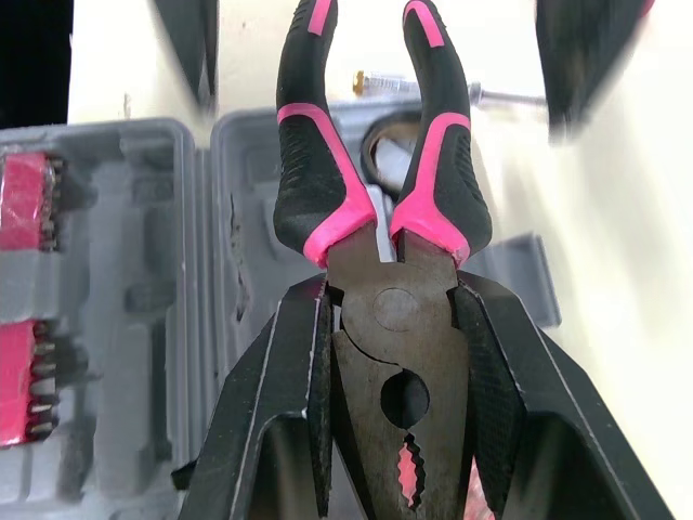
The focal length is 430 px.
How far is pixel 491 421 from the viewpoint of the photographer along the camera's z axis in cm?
6.5

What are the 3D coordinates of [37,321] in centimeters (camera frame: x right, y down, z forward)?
(-12.5, 2.4, 17.1)

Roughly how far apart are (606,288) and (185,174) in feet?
0.681

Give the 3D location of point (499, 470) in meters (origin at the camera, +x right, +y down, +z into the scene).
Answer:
(0.022, 0.030, 0.062)

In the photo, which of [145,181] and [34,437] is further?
[145,181]

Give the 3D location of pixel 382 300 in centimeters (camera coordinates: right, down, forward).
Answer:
(0.7, 0.7, 8.2)

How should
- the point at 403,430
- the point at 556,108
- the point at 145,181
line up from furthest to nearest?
1. the point at 145,181
2. the point at 556,108
3. the point at 403,430

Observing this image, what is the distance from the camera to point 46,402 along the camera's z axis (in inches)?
6.55

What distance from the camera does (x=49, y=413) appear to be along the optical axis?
166 millimetres

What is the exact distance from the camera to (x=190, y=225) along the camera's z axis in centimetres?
18.3

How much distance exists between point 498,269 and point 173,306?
14.2 centimetres

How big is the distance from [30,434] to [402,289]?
16.5cm

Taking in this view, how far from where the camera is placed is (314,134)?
9.7 centimetres

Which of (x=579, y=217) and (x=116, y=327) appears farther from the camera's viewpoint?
(x=579, y=217)

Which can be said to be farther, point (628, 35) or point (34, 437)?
point (34, 437)

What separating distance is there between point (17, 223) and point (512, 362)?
201mm

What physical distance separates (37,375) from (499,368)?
18.1cm

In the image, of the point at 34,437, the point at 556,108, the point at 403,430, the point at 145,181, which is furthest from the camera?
the point at 145,181

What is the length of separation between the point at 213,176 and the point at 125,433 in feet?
0.366

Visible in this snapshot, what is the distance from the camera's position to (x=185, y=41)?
0.083 metres

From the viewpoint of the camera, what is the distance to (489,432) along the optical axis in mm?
65

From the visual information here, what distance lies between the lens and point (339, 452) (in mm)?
70

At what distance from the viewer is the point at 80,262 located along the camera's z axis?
7.20 inches
